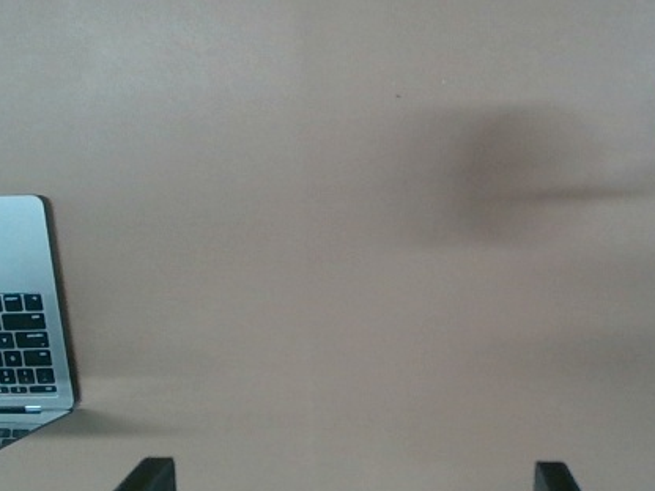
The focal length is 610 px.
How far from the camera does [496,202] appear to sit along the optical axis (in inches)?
21.26

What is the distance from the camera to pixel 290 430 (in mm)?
609

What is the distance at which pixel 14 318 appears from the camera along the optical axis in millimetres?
614

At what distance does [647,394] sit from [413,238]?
0.275 meters

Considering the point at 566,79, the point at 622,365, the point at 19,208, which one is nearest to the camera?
the point at 566,79

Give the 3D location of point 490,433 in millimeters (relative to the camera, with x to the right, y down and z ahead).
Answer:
(161, 186, 583)

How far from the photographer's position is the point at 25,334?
617mm

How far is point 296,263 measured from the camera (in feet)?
1.887

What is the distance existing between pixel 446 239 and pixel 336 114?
15.1 centimetres

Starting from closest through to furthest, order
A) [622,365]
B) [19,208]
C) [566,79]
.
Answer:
[566,79], [622,365], [19,208]

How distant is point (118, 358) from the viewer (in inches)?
24.29

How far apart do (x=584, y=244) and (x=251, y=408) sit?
0.357 m

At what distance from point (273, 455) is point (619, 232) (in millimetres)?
400

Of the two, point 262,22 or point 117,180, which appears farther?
point 117,180

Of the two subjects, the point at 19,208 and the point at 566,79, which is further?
the point at 19,208

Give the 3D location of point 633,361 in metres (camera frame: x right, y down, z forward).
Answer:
(0.293, 0.111, 0.550)

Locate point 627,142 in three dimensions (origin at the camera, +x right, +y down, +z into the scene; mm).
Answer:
(267, -92, 514)

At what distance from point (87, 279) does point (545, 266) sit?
1.414 feet

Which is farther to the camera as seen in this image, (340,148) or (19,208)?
(19,208)

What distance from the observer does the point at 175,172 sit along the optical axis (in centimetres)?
57.4

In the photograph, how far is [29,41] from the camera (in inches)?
22.41

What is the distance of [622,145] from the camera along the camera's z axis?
1.691ft

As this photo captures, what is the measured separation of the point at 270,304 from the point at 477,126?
25.3 centimetres
